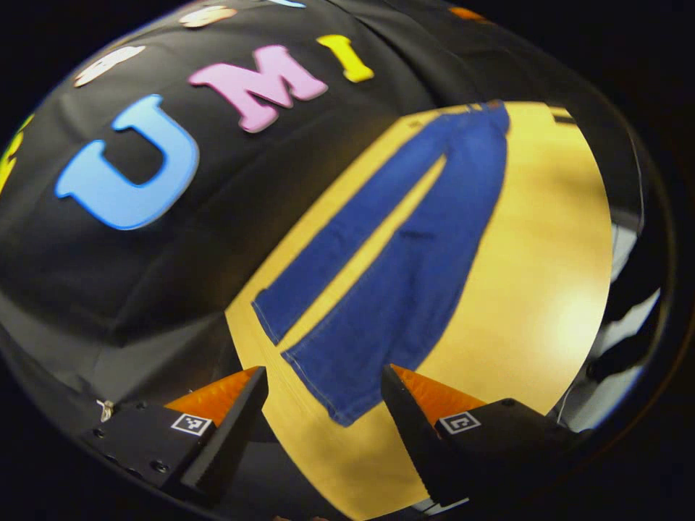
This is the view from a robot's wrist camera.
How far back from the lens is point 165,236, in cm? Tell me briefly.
Point 165,236 sits 40.6 cm from the camera.
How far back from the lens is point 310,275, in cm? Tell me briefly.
Point 310,275 sits 50.1 cm from the camera.
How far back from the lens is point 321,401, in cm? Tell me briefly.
Point 321,401 sits 26.3 cm from the camera.
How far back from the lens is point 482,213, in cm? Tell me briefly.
Point 482,213 sits 33.9 cm from the camera.
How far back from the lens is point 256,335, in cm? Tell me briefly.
Point 256,335 sits 46.4 cm from the camera.
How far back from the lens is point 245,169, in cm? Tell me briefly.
Point 245,169 sits 49.2 cm from the camera.
